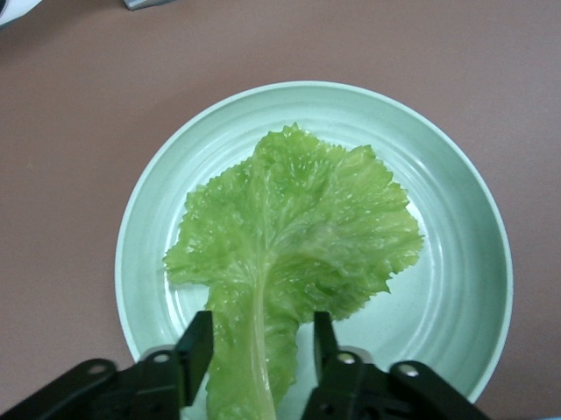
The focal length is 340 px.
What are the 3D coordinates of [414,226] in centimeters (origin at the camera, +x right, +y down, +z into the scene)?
(6.8, 0.6, 17.6)

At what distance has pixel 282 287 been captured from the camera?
17.2cm

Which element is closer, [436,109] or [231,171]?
[231,171]

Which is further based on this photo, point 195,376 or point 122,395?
point 195,376

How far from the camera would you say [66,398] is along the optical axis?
9.4 centimetres

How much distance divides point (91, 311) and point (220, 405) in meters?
0.090

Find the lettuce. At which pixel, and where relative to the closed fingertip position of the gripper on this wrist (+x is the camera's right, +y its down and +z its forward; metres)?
[298,227], offset (0.018, -0.055, 0.012)

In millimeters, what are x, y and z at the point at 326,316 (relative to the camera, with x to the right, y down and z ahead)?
(20, 46, 154)

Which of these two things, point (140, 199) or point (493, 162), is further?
point (493, 162)

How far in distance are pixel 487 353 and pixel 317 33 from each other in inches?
8.84

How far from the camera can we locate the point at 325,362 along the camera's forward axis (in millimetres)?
119

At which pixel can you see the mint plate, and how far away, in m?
(457,227), 0.188 m

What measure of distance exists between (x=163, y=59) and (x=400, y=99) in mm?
165

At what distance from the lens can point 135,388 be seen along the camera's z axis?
0.097 metres

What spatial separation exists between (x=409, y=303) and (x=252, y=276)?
0.287 feet

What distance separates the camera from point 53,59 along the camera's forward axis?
0.234m

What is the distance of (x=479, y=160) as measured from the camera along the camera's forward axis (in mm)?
214

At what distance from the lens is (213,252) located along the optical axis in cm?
18.1

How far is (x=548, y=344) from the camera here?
183 millimetres
